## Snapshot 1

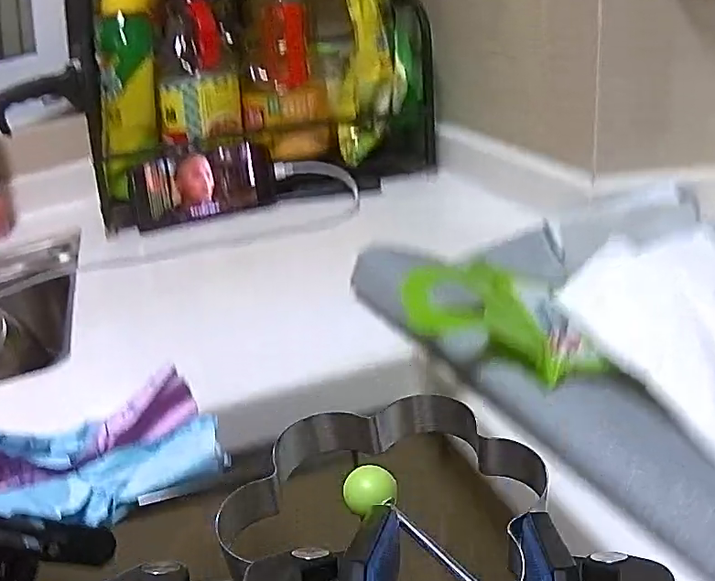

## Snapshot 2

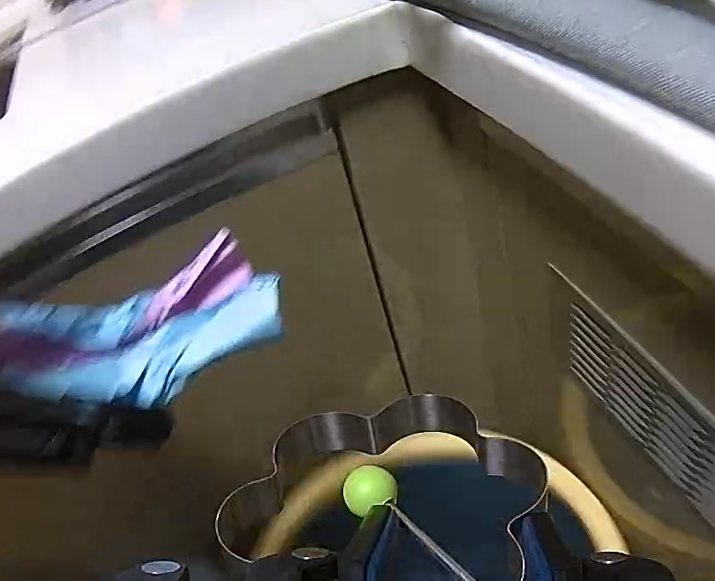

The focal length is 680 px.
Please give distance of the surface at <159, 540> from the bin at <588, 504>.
about 338 mm

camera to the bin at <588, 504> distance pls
about 438 mm

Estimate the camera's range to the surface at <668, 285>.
about 270 mm

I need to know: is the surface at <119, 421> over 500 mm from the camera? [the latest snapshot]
no

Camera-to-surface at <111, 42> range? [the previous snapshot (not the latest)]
about 701 mm

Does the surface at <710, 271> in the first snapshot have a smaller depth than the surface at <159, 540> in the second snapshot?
yes

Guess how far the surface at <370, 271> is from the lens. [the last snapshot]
about 471 mm

